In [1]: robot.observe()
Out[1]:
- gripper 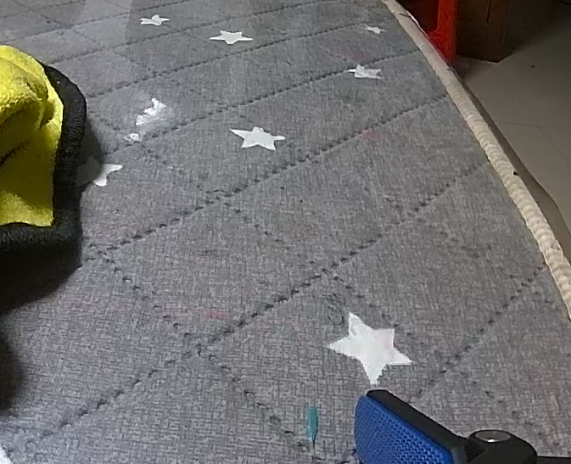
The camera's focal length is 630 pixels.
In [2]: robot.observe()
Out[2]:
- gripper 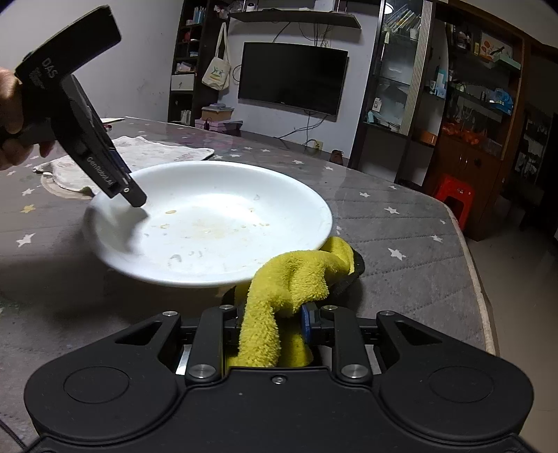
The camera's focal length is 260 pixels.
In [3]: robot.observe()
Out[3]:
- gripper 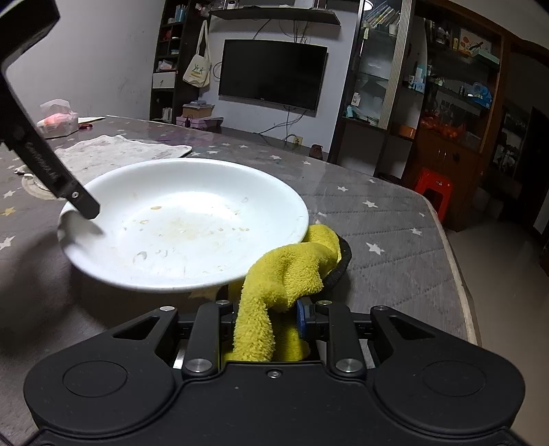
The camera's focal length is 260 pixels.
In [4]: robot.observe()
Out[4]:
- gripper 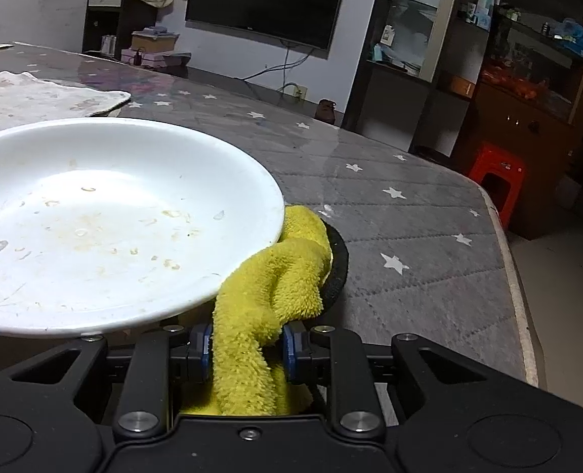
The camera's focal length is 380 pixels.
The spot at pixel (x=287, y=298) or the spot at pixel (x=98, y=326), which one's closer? spot at pixel (x=98, y=326)
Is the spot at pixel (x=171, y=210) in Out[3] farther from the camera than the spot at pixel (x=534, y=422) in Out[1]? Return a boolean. true
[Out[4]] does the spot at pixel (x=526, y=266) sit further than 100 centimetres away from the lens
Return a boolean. true
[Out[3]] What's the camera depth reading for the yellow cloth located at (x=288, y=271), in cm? 12
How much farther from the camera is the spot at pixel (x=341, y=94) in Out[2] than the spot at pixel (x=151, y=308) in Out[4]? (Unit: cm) 191
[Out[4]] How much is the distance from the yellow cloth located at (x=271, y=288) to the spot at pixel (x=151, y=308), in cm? 4
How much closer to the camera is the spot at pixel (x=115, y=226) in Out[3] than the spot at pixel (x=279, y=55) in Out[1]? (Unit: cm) 15
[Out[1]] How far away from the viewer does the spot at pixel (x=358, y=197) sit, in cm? 25
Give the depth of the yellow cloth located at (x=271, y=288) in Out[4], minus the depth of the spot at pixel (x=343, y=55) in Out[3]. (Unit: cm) -168
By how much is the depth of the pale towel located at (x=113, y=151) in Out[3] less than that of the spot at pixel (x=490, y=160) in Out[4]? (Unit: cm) 130
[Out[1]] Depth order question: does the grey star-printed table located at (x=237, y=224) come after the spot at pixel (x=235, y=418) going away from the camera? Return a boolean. true
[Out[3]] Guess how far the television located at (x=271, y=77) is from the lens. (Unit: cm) 209
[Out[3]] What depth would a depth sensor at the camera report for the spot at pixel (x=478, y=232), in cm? 220
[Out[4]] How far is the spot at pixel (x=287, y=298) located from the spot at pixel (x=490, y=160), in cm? 195
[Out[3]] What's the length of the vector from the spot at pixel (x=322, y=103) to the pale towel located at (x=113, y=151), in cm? 204
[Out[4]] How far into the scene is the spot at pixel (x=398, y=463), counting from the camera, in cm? 5
